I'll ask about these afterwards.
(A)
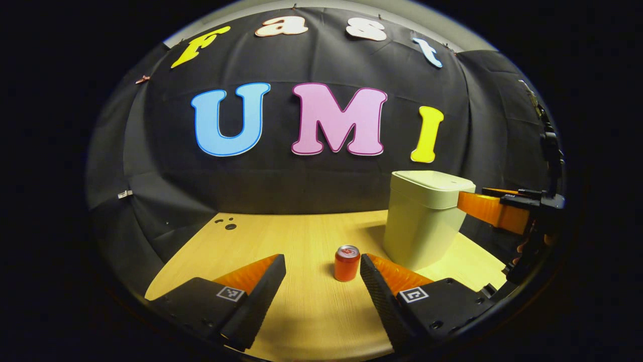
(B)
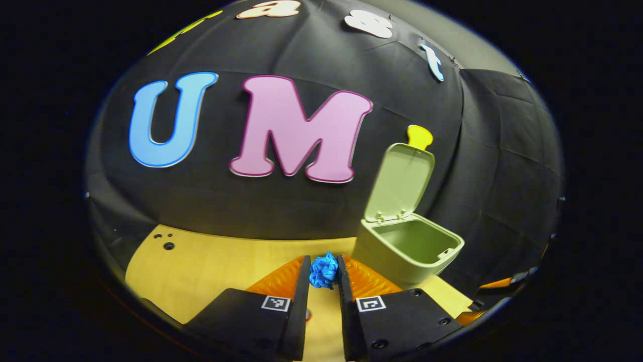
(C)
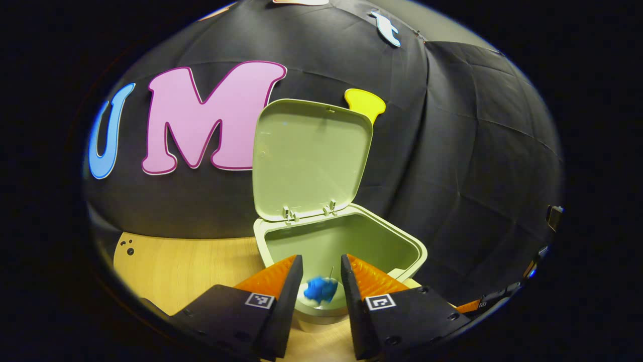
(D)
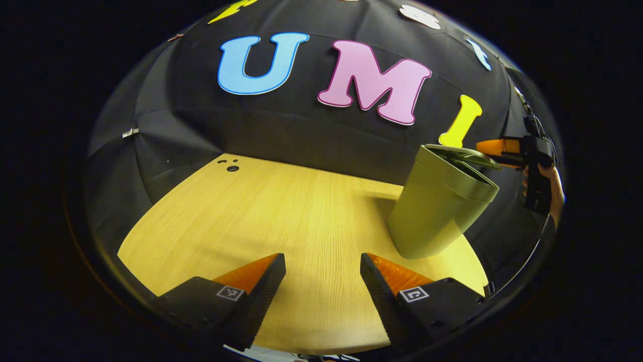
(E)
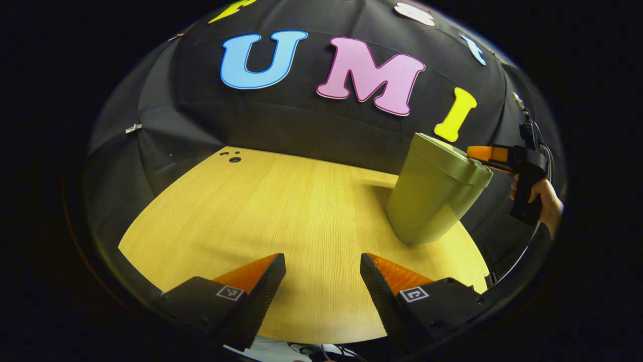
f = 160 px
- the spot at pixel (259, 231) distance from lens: 35.7 centimetres
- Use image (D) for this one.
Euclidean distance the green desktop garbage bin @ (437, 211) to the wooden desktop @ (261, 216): 43.8 centimetres
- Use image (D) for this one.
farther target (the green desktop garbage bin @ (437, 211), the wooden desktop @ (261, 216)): The wooden desktop
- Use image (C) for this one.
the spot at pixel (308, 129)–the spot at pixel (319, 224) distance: 20.1 centimetres
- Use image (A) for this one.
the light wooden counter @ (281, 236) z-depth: 57.6 centimetres
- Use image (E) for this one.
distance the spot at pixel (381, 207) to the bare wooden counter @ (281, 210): 33.2 centimetres
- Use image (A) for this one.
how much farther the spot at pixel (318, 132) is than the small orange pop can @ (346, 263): 23.3 centimetres
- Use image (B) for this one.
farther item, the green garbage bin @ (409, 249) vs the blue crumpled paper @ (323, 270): The green garbage bin
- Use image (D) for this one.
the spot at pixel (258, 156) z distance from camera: 67.1 centimetres
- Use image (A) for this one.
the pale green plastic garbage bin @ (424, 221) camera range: 29.8 centimetres
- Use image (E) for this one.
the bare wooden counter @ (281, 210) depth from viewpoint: 43.4 centimetres
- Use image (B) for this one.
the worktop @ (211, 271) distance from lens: 35.2 centimetres
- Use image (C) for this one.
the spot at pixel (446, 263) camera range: 52.6 centimetres
